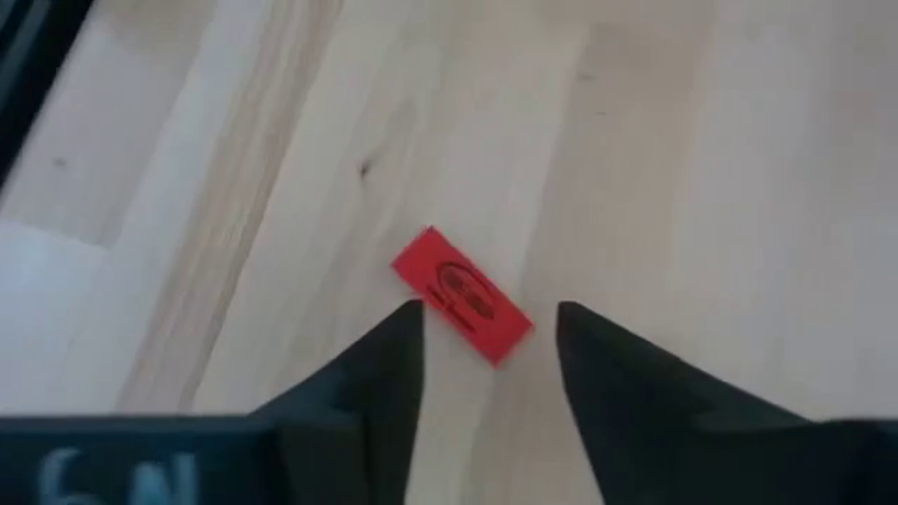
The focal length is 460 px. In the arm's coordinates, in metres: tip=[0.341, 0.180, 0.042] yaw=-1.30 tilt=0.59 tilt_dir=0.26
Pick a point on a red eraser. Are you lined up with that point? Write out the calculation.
Red eraser: pixel (460, 296)
Going straight down, the gripper lands at: (481, 336)
Offset right in the picture ≈ -0.007 m
Offset up in the picture ≈ 0.013 m
Picture right, in the arm's axes = (cos(yaw), sin(yaw)) = (cos(-1.30), sin(-1.30)) = (0.267, -0.964)
Picture up, in the arm's axes = (-sin(yaw), cos(yaw)) = (0.964, 0.267)
Move = offset right × picture right + offset up × picture up = -0.007 × (0.267, -0.964) + 0.013 × (0.964, 0.267) = (0.011, 0.010) m
Goal = tip + move = (0.341, 0.180) + (0.011, 0.010) = (0.352, 0.190) m
Length of the move = √(0.011² + 0.010²) = 0.015 m
Lined up (within 0.02 m)? 0.015 < 0.02, so yes
